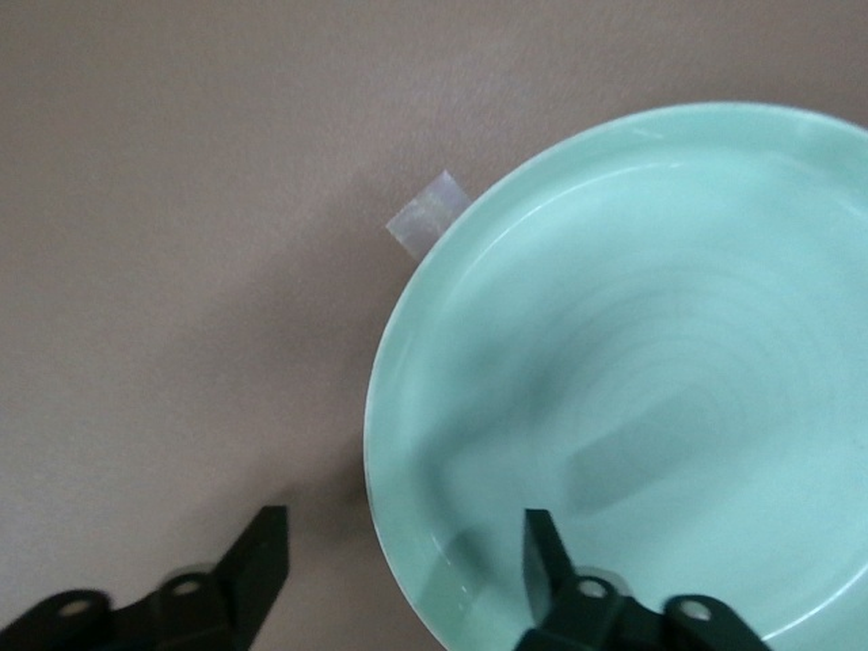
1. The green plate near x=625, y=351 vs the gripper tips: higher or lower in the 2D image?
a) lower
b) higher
b)
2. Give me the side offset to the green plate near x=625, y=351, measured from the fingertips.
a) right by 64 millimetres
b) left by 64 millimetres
a)
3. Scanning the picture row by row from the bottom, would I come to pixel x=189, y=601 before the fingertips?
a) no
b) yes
b)
